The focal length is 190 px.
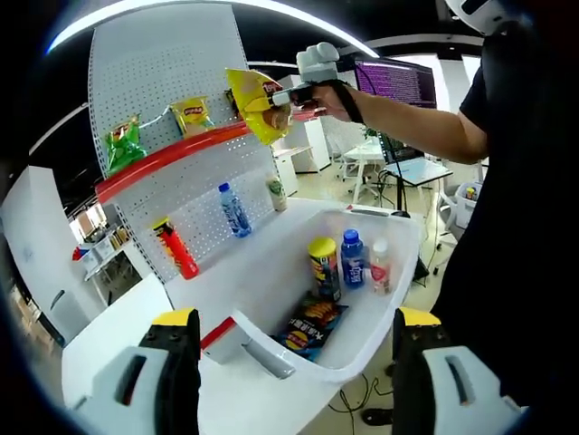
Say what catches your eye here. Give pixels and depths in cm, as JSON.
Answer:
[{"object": "yellow-lidded can", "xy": [323, 267], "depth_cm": 46.0}, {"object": "white pegboard counter", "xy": [172, 155], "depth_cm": 30.7}]

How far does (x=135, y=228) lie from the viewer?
47.1 cm

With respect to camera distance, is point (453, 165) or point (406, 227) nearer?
point (406, 227)

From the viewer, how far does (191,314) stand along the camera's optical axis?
0.297 feet

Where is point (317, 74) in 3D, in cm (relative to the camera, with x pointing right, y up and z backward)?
(3.7, 24.3, -25.0)

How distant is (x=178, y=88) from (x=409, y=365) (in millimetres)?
848

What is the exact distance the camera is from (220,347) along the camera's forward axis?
0.400 metres

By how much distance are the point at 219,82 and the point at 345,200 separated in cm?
250.9

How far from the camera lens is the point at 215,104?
609mm

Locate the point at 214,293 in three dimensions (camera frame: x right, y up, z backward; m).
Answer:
(-0.222, -0.200, -0.463)

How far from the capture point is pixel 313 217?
0.559 meters

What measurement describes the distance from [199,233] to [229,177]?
251mm

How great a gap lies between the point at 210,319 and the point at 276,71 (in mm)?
4772

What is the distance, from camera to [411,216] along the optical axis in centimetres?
80.6

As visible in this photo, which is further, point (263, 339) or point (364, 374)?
point (364, 374)

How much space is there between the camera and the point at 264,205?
0.866 m

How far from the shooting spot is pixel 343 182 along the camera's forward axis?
351.4 cm
